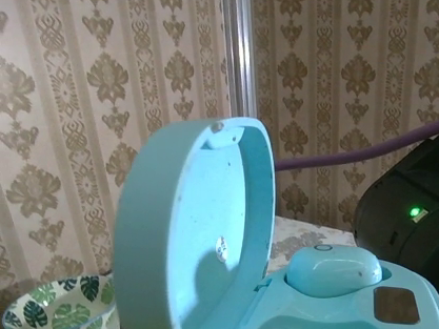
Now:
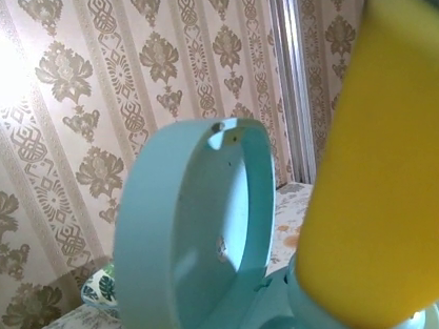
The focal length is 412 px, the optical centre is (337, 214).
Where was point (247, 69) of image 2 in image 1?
[198, 95]
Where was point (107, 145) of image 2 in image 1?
[44, 163]
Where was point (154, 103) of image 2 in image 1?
[98, 123]
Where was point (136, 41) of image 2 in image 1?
[84, 60]
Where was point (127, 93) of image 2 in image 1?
[71, 111]
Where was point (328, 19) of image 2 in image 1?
[282, 54]
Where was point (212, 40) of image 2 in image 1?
[164, 65]
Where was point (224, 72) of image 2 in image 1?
[175, 96]
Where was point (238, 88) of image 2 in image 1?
[187, 113]
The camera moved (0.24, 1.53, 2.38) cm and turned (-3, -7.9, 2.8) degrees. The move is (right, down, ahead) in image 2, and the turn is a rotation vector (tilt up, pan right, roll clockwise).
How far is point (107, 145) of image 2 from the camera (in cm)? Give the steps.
In image 1: (44, 163)
Lens distortion: too large to triangulate
Depth by eye ≈ 57.7 cm
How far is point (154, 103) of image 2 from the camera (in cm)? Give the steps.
In image 1: (98, 123)
Lens distortion: small
Without the rotation = (98, 123) rotated by (3, 7.9, -2.8) degrees = (162, 117)
Disparity in y = 117 - 103 = 14 px
Pixels from centre = 117 - 214 = -97 px
Depth = (focal length × move down - pixels from centre × move ahead) / disparity = (412 × 1.53 - (-97) × 2.38) / 14 = (630.36 - (-230.86)) / 14 = 861.22 / 14 = 61.5 cm
